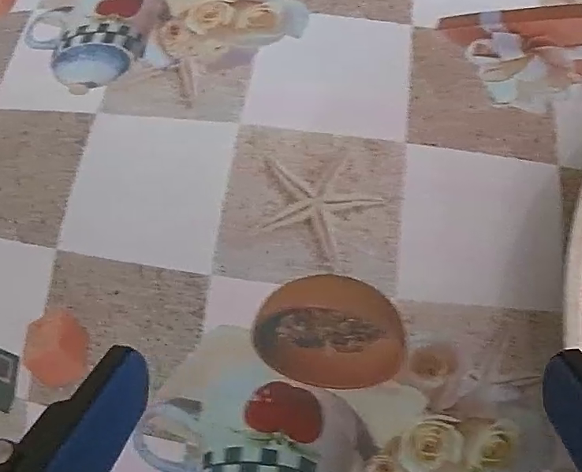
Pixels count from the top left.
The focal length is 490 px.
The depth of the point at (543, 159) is 18 centimeters.
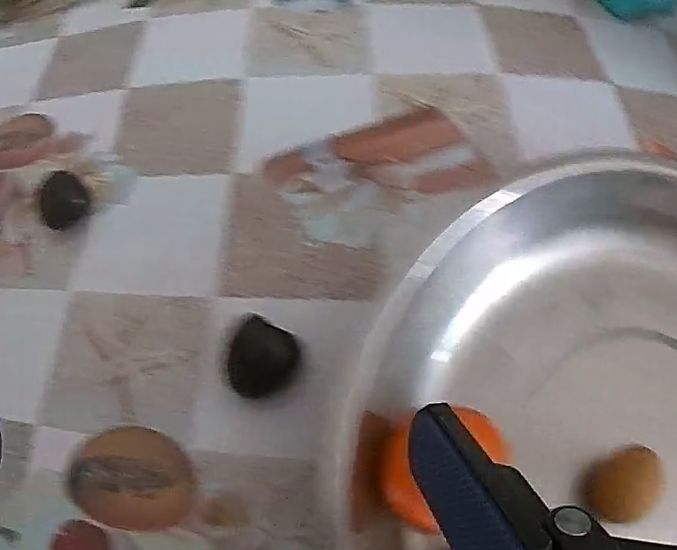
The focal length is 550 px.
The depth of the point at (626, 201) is 20 centimeters.
